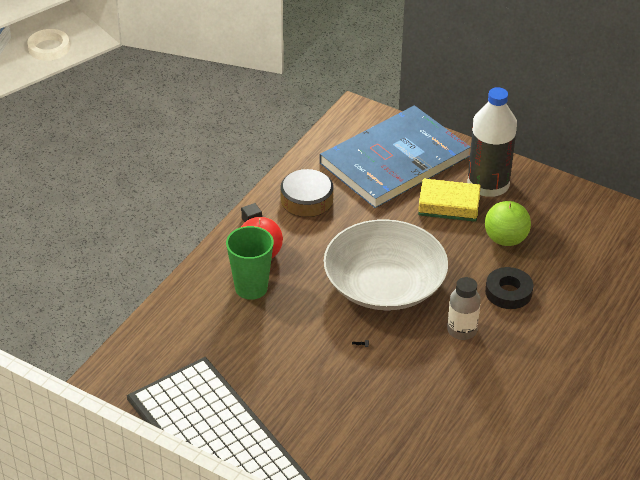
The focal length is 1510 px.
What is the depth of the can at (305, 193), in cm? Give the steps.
True size ~ 8.1 cm
Endpoints: (281, 193), (332, 193)
Apparent size = 332 - 281 = 51 px
Depth = focal length * true size / apparent size = 1510 * 8.1 / 51 = 239.8 cm
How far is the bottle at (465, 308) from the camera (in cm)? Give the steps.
True size ~ 4.3 cm
Endpoints: (449, 306), (479, 310)
Apparent size = sqrt((479 - 449)**2 + (310 - 306)**2) = 30 px
Depth = focal length * true size / apparent size = 1510 * 4.3 / 30 = 216.4 cm
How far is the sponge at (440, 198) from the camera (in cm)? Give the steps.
True size ~ 9.2 cm
Endpoints: (420, 196), (478, 203)
Apparent size = sqrt((478 - 420)**2 + (203 - 196)**2) = 58 px
Depth = focal length * true size / apparent size = 1510 * 9.2 / 58 = 239.5 cm
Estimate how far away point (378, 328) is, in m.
2.23
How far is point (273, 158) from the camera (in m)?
3.64
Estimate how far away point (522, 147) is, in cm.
281.9
